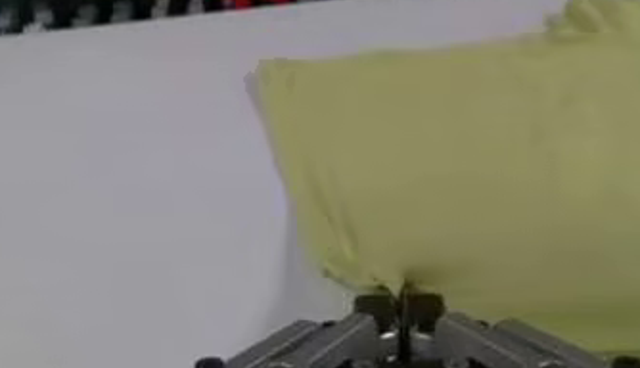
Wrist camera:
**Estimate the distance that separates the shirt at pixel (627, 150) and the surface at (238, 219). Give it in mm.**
282 millimeters

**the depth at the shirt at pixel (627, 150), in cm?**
44.3 centimeters

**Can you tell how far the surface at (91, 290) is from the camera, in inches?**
14.7 inches

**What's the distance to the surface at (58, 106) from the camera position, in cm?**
53.1 centimeters

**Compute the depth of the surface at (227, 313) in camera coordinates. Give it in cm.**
35.6 centimeters

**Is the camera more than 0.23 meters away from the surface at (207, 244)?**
Yes

